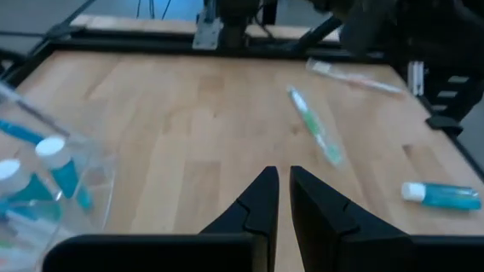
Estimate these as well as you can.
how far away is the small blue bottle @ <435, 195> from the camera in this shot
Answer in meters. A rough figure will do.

0.34

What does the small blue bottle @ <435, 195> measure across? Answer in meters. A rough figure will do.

0.03

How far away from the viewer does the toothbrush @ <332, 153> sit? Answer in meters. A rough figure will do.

0.40

